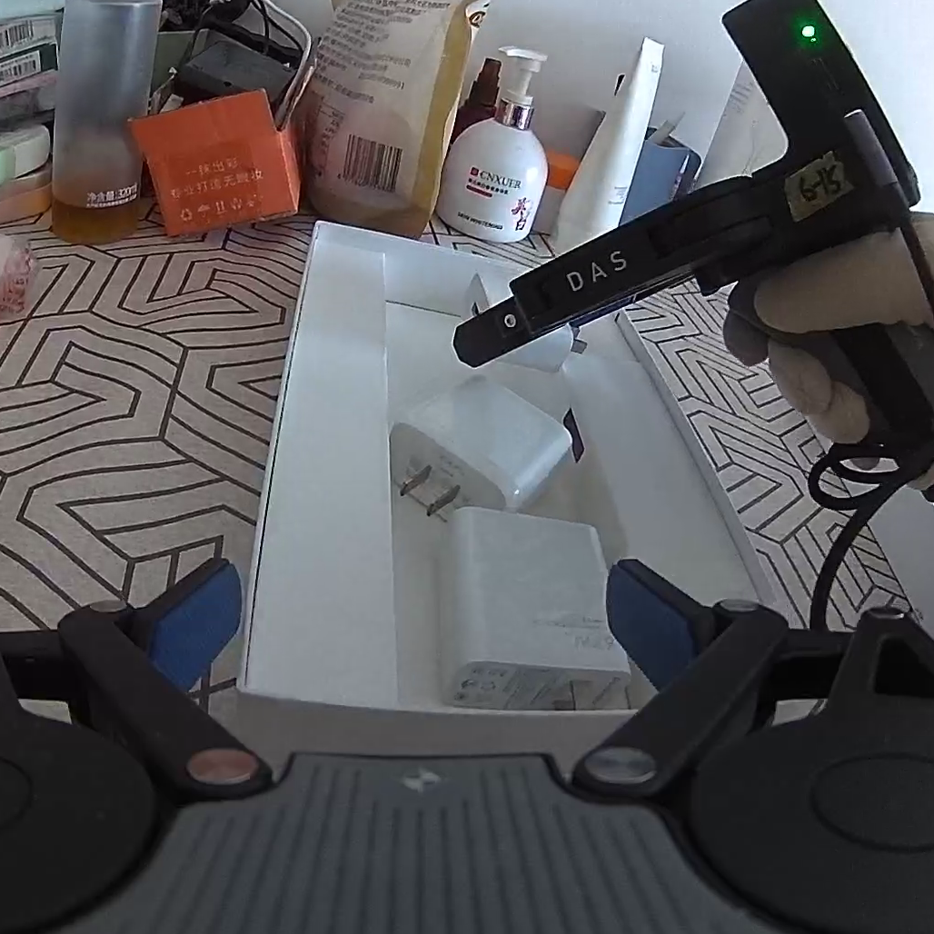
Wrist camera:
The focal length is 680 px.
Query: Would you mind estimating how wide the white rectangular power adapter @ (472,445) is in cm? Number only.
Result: 5.4
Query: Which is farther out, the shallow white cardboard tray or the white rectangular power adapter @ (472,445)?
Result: white rectangular power adapter
